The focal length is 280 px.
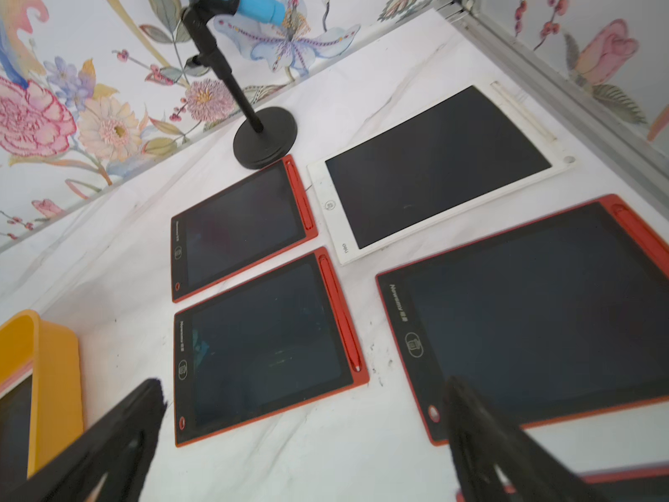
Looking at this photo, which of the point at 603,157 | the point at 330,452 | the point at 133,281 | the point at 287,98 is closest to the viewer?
the point at 330,452

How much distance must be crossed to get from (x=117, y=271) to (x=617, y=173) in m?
0.64

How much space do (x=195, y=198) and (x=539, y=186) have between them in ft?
1.49

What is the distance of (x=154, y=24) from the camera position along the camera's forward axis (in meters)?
0.38

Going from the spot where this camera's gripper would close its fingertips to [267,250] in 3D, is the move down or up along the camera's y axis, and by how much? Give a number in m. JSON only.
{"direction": "up", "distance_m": 0.049}

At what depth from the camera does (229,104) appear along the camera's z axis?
51.0 centimetres

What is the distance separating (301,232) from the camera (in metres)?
0.36

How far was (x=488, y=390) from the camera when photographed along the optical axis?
25.3cm

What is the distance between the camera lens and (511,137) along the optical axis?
337 mm

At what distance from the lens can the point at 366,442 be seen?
0.26 m

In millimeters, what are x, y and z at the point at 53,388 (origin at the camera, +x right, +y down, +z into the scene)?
(-341, 156, 302)

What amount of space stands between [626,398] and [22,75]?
78.2 cm

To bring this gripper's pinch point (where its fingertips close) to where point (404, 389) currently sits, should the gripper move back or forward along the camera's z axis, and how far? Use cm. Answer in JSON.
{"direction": "forward", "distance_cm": 17.1}

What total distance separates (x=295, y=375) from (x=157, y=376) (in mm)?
187

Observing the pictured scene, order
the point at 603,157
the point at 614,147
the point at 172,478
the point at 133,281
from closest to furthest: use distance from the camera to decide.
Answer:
the point at 172,478
the point at 603,157
the point at 614,147
the point at 133,281

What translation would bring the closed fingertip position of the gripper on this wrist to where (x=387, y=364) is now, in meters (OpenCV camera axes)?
(0.060, 0.052, 0.183)

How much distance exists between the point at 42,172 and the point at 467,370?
0.77 metres

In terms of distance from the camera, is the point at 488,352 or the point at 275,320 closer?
the point at 488,352

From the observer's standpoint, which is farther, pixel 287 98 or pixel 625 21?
pixel 287 98

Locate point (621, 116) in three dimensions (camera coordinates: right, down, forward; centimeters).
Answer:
(32.5, -14.5, 36.3)

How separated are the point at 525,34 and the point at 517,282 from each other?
1.217ft

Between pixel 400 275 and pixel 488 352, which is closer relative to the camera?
pixel 488 352

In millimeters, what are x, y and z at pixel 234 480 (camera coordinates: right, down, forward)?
(-99, 207, 268)

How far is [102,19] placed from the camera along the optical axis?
350mm

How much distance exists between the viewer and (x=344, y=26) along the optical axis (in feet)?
1.56

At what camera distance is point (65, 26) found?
34.0 cm

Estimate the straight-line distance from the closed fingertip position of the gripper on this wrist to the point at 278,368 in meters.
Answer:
0.22
